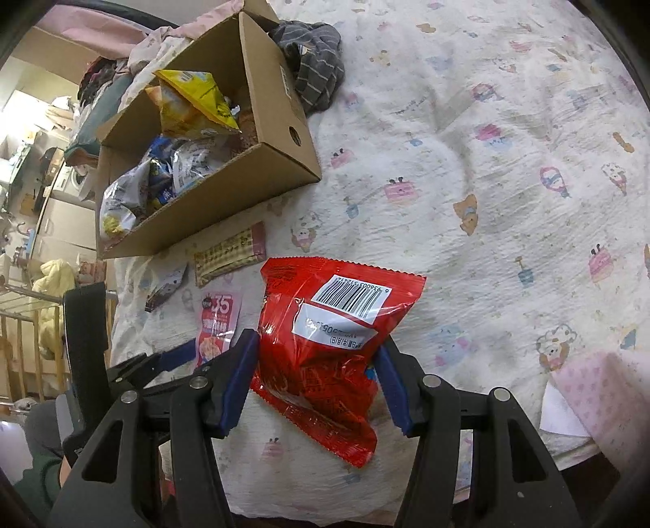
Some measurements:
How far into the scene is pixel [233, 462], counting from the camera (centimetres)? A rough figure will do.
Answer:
16
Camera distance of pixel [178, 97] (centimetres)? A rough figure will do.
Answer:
14
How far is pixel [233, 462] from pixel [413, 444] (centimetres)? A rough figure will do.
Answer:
16
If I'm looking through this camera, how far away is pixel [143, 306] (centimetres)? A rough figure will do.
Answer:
29
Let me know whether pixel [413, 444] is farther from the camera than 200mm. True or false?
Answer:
false
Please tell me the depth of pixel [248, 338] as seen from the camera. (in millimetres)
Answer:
107
